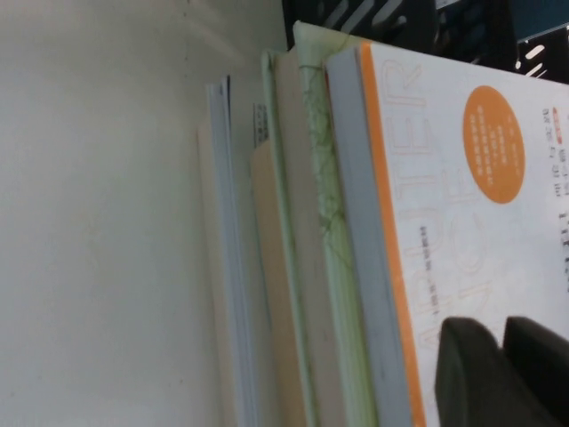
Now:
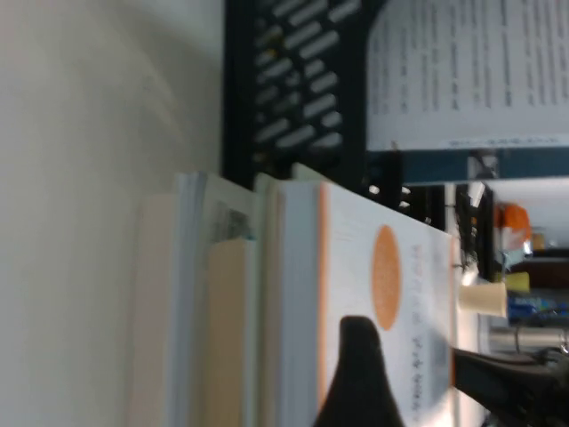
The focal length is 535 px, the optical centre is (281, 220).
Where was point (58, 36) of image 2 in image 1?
out of view
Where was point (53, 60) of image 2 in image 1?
[88, 19]
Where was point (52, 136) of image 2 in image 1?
[101, 90]
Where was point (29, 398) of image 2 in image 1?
[120, 327]
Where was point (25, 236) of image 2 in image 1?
[89, 184]
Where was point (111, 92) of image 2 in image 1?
[156, 37]
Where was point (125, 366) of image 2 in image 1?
[218, 293]
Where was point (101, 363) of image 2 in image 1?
[191, 292]
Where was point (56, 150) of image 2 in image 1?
[107, 102]
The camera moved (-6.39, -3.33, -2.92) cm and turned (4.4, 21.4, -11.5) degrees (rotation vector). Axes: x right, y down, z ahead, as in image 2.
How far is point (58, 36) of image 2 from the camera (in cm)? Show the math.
In image 1: out of view, so can't triangulate
Depth ≈ 27.1 cm
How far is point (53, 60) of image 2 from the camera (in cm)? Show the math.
In image 1: (88, 19)
Lens distortion: small
Without the rotation = (88, 19) rotated by (-4.4, -21.4, 11.5) degrees = (-120, -37)
Parallax in x = -120 - 53 = -173 px
Pixels from centre = -120 - 281 = -401 px
Depth = (focal length * move right - pixels from centre * move ahead) / parallax = (535 * (-6.39) - (-401) * (-2.92)) / (-173) = (-3418.65 - 1170.92) / (-173) = -4589.57 / (-173) = 26.5 cm
